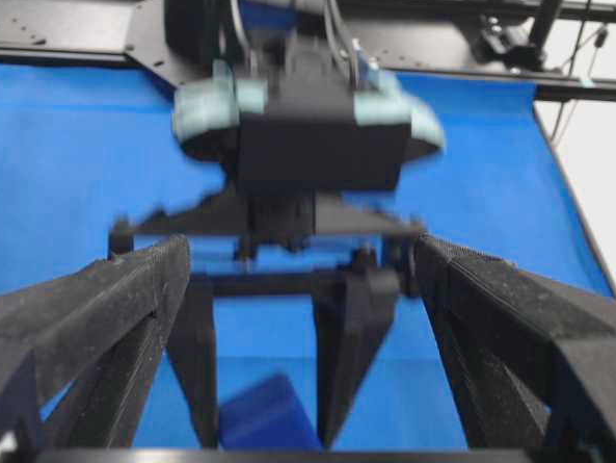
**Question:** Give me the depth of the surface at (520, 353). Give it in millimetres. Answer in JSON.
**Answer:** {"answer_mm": 100}

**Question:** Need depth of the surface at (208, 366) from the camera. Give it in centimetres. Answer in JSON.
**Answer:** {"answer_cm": 26.3}

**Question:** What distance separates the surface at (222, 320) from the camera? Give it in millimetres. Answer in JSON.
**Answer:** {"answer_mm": 462}

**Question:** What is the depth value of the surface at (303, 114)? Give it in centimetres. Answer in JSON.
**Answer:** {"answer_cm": 21.5}

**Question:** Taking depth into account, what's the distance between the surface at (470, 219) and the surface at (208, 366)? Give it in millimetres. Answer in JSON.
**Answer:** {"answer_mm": 348}

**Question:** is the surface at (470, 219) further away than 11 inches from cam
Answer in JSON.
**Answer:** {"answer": true}

